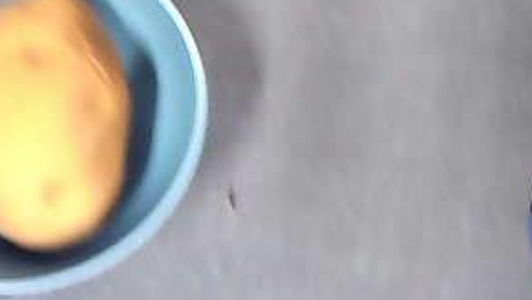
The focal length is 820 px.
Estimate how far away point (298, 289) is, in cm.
31.5
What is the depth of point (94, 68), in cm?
29.3
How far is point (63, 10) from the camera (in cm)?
30.1
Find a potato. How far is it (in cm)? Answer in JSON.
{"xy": [39, 94], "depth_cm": 28.2}
